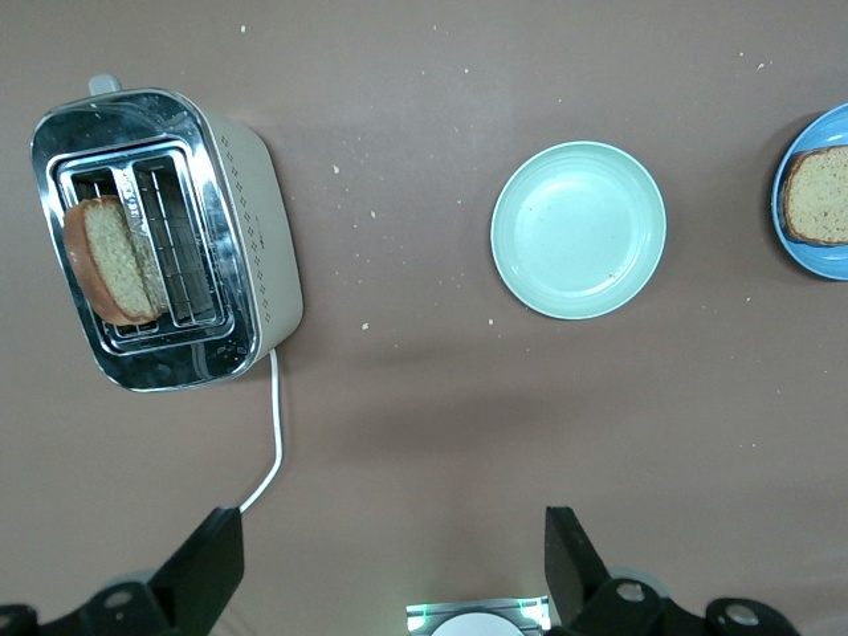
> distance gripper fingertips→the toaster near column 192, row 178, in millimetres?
355 millimetres
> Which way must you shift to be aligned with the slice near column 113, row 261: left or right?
left
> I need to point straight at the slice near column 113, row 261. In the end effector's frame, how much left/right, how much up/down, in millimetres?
left by 236 millimetres, then up by 90 millimetres
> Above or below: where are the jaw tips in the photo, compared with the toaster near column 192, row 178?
below
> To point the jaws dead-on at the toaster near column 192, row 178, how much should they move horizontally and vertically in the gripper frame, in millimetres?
left by 180 millimetres, then up by 157 millimetres
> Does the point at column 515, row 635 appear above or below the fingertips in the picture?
below
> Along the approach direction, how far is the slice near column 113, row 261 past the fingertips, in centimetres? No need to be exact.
24 centimetres
